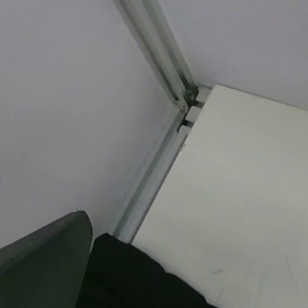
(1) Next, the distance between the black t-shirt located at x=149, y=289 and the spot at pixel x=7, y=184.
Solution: ~0.173 m
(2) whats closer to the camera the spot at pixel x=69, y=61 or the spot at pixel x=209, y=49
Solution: The spot at pixel x=69, y=61
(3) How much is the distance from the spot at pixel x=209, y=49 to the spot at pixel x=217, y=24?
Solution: ~0.053 m
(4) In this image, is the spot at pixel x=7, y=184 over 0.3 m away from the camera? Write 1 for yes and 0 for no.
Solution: 1
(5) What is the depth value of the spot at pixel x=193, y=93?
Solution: ~0.604 m
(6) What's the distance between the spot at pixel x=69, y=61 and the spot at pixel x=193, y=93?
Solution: ~0.214 m
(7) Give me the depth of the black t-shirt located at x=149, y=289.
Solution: ~0.474 m
